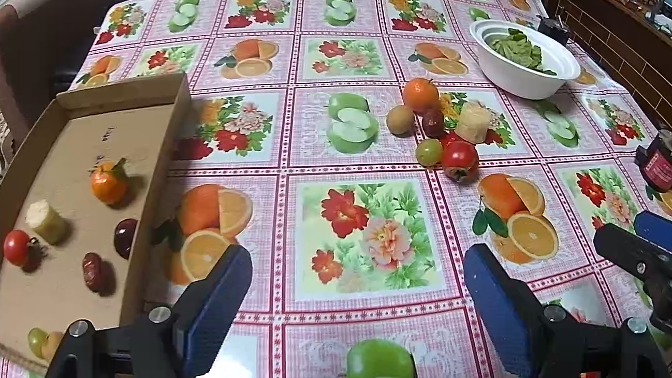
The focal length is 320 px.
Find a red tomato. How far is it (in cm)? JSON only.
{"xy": [460, 158], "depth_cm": 24.7}
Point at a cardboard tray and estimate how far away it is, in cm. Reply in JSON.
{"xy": [132, 120], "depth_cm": 28.7}
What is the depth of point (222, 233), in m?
0.216
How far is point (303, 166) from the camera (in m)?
0.266
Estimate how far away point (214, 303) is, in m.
0.078
